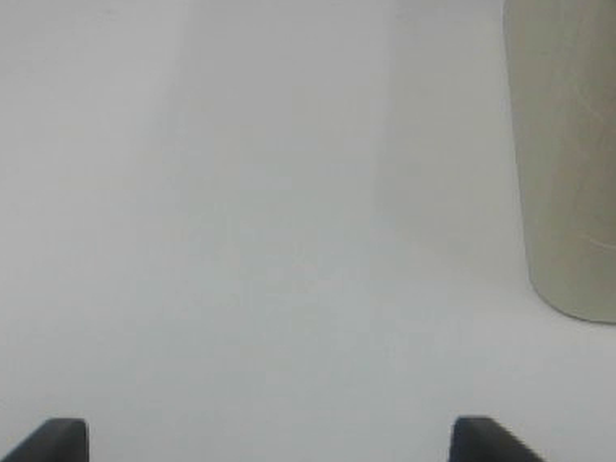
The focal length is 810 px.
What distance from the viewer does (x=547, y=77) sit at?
1.439 ft

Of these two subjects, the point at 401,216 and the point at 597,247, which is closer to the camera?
the point at 597,247

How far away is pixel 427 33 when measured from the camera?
24.90 inches

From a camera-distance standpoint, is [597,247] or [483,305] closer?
[597,247]

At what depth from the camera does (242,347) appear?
0.427 m

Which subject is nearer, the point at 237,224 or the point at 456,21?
the point at 237,224

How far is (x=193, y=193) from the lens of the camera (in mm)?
505

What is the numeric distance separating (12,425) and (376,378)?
18.4 centimetres

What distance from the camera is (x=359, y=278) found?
463 mm

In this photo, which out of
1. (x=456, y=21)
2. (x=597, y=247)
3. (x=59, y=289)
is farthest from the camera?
(x=456, y=21)

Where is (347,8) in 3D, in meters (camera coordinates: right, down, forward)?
(0.031, -0.175, 0.652)

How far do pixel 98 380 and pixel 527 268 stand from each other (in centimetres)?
24.7

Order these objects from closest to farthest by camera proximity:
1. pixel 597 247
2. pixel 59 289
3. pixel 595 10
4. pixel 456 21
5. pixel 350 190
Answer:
pixel 595 10, pixel 597 247, pixel 59 289, pixel 350 190, pixel 456 21

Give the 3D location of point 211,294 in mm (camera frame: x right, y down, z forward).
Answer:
(-54, 36, 452)

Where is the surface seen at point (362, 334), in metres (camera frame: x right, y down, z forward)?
(0.029, 0.056, 0.436)

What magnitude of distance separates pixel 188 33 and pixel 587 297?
356 mm

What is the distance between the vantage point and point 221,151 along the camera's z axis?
20.95 inches

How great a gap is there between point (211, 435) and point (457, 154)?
25.5 cm

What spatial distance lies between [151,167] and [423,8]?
10.63 inches

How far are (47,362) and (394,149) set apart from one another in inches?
10.19

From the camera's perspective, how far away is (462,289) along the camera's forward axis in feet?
1.510

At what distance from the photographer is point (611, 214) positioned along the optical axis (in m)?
0.383

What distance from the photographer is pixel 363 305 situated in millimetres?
450
